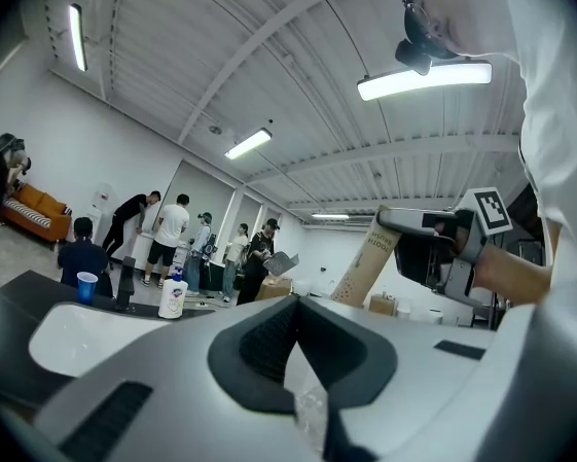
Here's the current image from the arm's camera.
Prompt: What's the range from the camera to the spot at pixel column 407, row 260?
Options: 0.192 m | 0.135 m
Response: 0.192 m

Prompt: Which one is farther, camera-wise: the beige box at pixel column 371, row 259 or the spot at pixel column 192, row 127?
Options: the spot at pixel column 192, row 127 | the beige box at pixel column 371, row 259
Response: the spot at pixel column 192, row 127

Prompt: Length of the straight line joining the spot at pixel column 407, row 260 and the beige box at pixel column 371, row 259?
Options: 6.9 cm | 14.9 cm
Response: 6.9 cm

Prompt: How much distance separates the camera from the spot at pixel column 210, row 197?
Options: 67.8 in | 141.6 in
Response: 141.6 in

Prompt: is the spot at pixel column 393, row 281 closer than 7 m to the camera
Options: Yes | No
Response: Yes

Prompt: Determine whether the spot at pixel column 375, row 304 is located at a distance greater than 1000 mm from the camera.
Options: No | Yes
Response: Yes

